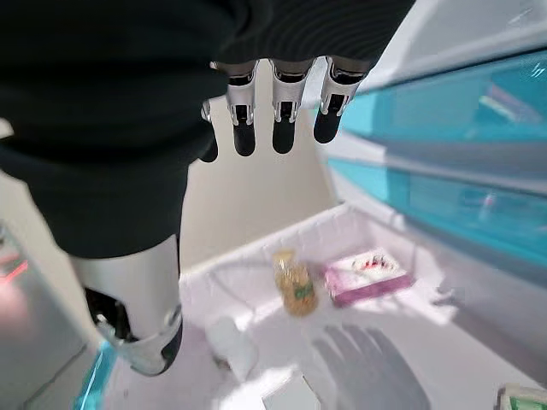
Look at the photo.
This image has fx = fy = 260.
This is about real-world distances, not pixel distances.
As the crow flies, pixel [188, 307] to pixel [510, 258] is 38.0 centimeters.
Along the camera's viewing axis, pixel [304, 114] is 65.2 centimeters out.
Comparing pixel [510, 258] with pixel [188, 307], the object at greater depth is pixel [188, 307].
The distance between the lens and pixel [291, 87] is 12.8 centimeters.
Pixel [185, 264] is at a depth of 70.4 centimeters.
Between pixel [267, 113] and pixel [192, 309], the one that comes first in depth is pixel [192, 309].
